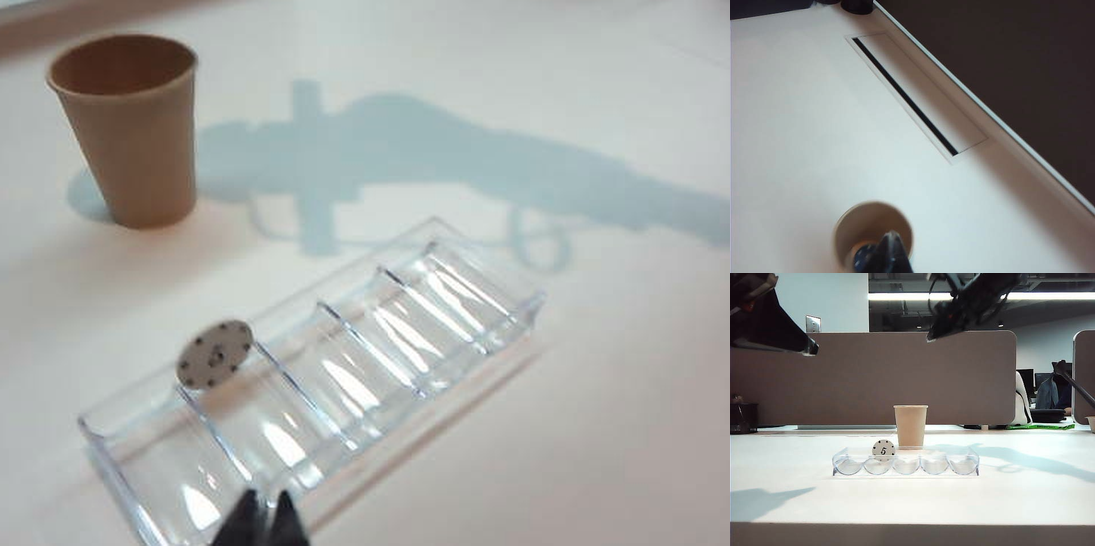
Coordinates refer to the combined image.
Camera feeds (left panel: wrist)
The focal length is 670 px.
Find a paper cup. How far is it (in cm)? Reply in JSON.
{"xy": [127, 131], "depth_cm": 33.7}
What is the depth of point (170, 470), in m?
0.277
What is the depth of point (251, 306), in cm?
34.7
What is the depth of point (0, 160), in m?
0.443
